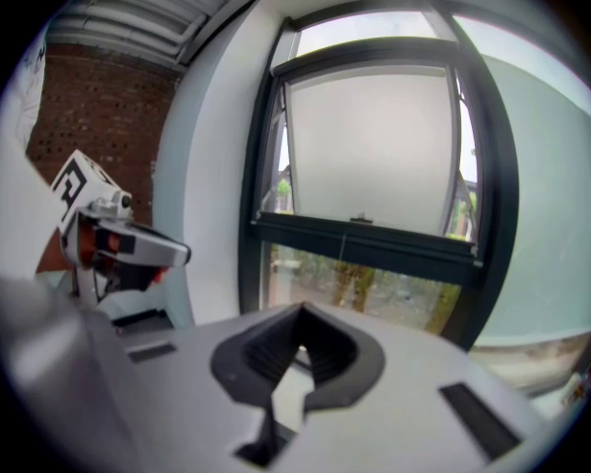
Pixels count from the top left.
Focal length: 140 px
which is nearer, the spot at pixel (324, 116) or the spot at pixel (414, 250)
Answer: the spot at pixel (414, 250)
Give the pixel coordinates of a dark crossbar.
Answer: (365, 244)
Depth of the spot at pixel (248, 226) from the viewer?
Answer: approx. 64.4 centimetres
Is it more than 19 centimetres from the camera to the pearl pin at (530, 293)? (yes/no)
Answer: no pearl pin in view
